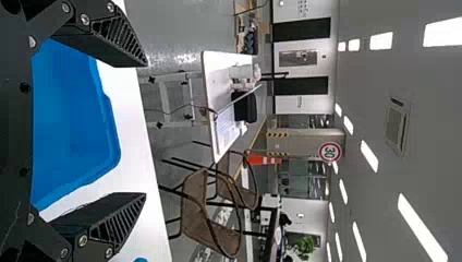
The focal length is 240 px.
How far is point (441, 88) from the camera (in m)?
2.74
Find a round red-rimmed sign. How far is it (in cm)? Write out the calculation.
Position in the image: (329, 152)
Edges: (318, 152), (341, 152)
Size in pixels = 341 − 318 = 23 px
Real size ≈ 46.5 cm
Distance from the camera = focal length × real size ÷ size in pixels = 240 × 46.5 ÷ 23 = 485.2 cm
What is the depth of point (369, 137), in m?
5.32
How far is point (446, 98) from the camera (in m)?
2.65
